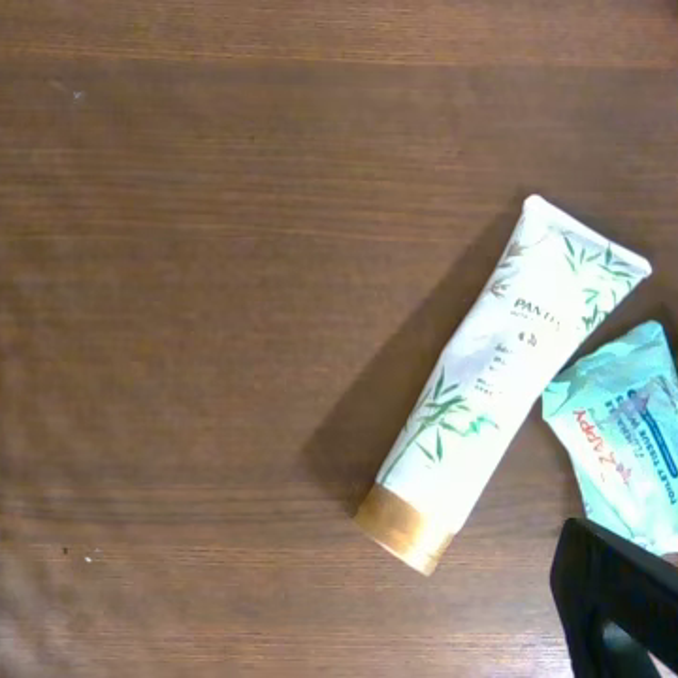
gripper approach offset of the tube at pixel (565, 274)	24.3 cm
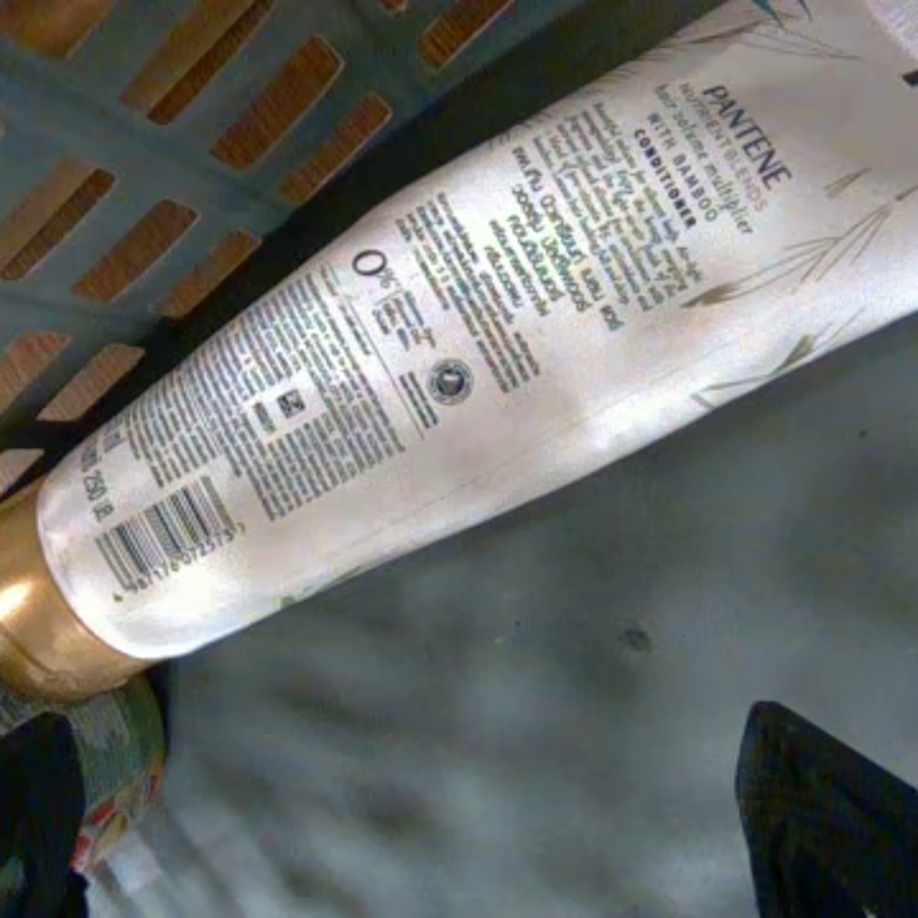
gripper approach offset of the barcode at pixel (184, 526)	6.1 cm
